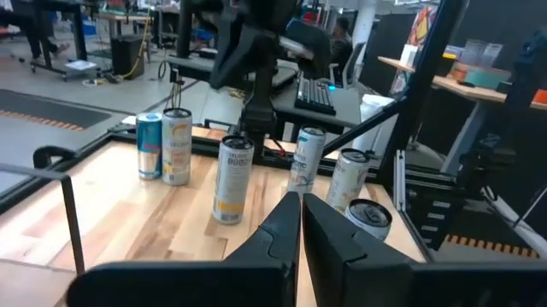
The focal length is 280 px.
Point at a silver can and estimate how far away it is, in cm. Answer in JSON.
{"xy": [312, 135], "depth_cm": 56.2}
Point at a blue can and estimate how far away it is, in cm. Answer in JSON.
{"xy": [149, 119], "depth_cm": 53.7}
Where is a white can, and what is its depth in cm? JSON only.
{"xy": [367, 213], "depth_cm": 33.7}
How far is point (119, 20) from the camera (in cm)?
400.7
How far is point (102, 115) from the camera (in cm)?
274.6
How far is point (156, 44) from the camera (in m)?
5.054
